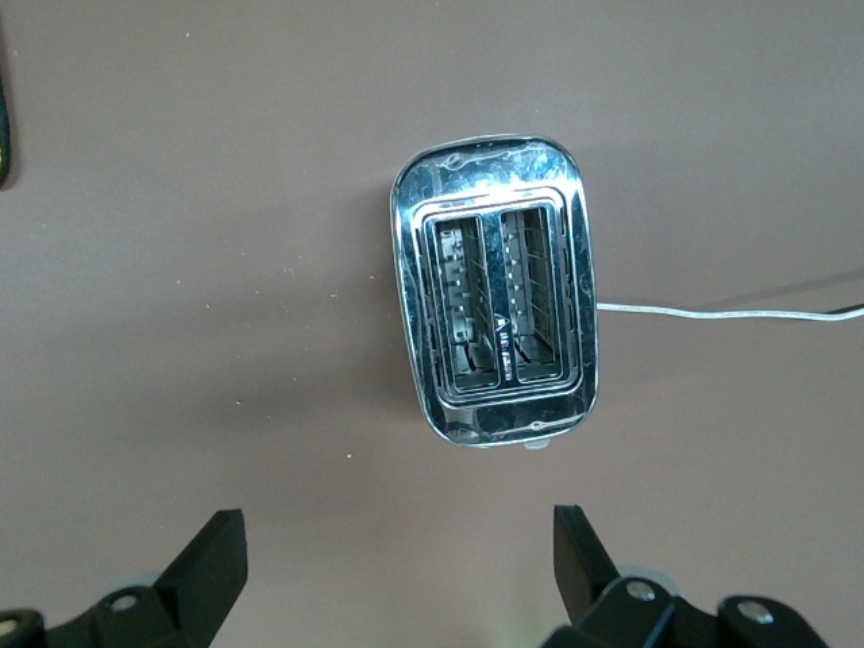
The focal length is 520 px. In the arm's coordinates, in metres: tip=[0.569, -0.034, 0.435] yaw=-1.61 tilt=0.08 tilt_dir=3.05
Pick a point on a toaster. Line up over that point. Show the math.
Toaster: pixel (496, 308)
Where the gripper would land: (419, 338)
Offset right in the picture ~ 0.062 m
Offset up in the picture ~ 0.023 m
Picture right, in the arm's axes = (cos(yaw), sin(yaw)) = (cos(-1.61), sin(-1.61)) = (-0.039, -0.999)
Picture up, in the arm's axes = (-sin(yaw), cos(yaw)) = (0.999, -0.039)
Move = offset right * picture right + offset up * picture up = 0.062 * (-0.039, -0.999) + 0.023 * (0.999, -0.039) = (0.021, -0.063) m
Goal = tip + move = (0.569, -0.034) + (0.021, -0.063) = (0.590, -0.097) m
Length of the move = sqrt(0.021**2 + (-0.063)**2) = 0.066 m
Already lined up (within 0.02 m)? 0.066 >= 0.02, so no
